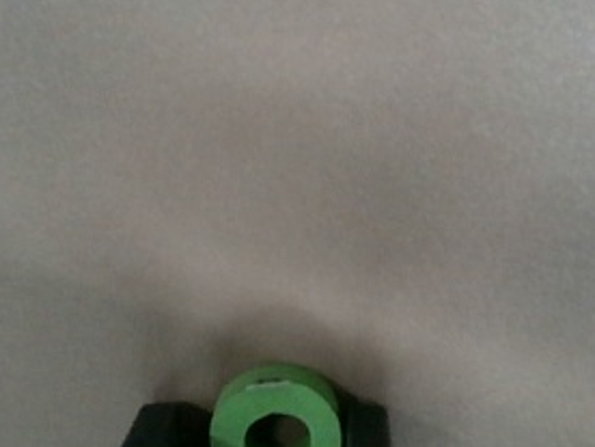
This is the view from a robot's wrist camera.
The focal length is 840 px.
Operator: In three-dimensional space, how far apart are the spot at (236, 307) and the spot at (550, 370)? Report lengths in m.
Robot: ~0.057 m.
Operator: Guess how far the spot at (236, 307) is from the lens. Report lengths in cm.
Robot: ~15.0 cm.
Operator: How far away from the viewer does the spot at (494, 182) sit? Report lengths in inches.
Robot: ~5.6 in.
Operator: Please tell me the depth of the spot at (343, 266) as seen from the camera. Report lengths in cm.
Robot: ~14.7 cm.
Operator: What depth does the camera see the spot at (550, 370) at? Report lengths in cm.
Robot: ~15.0 cm.
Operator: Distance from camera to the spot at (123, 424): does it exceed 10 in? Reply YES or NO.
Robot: NO.
